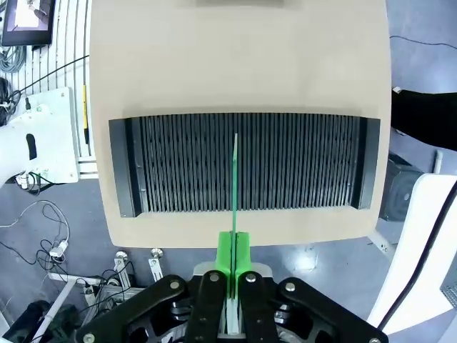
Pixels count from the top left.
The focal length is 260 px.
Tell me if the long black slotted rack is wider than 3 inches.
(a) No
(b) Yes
(b) Yes
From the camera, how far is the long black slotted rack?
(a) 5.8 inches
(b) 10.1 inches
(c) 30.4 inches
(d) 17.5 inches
(d) 17.5 inches
